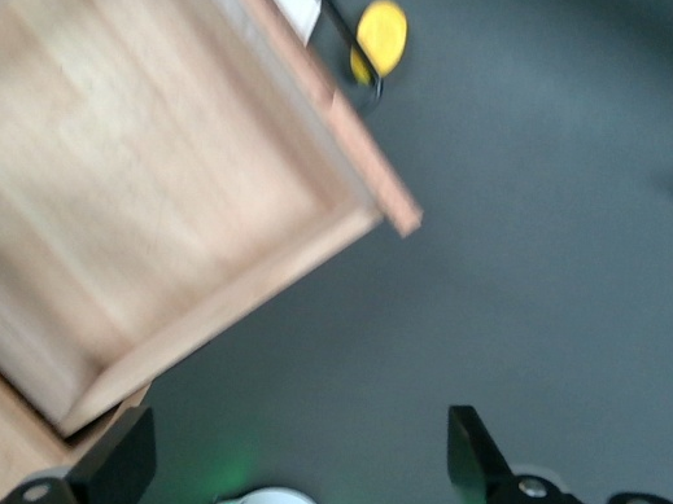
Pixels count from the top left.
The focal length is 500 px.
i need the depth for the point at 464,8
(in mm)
About 560 mm.
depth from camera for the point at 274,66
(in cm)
Its depth is about 30.7 cm.
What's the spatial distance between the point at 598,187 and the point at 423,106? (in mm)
Just about 247 mm.
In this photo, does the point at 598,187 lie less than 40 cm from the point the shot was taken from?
no
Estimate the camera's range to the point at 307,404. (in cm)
Maybe 69.7 cm.
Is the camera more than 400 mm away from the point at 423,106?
yes
